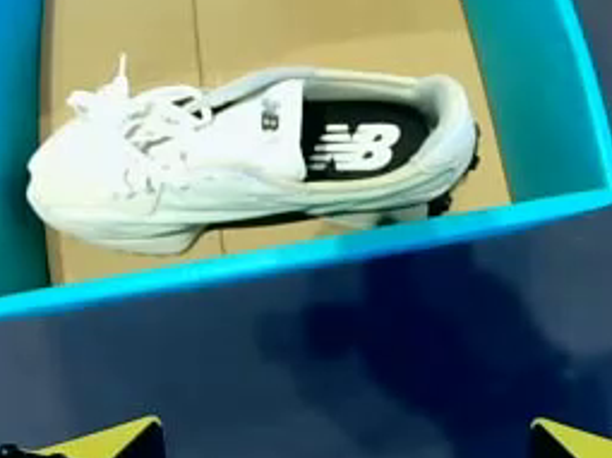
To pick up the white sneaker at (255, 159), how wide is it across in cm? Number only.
8.0

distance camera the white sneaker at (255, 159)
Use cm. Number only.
24.4

